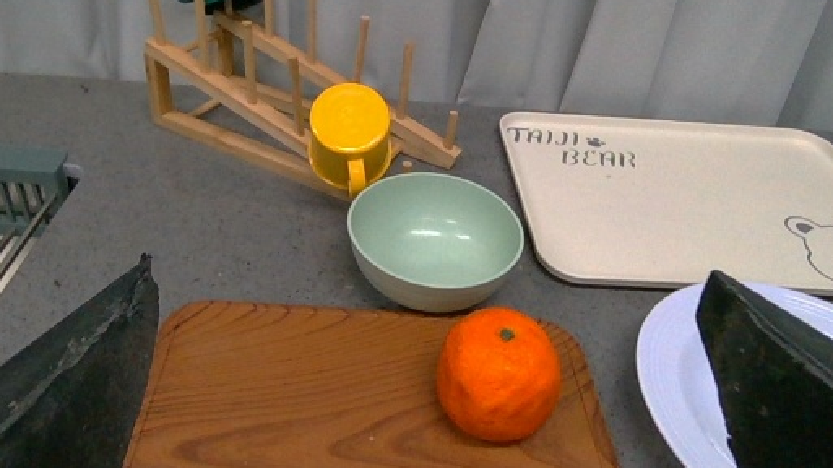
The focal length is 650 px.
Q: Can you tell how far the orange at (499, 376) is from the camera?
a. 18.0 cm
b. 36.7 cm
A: b
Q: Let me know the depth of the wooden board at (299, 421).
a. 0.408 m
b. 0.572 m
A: a
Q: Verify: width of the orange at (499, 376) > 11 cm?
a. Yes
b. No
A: b
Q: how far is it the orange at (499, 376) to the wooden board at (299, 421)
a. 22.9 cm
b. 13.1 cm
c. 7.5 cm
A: b
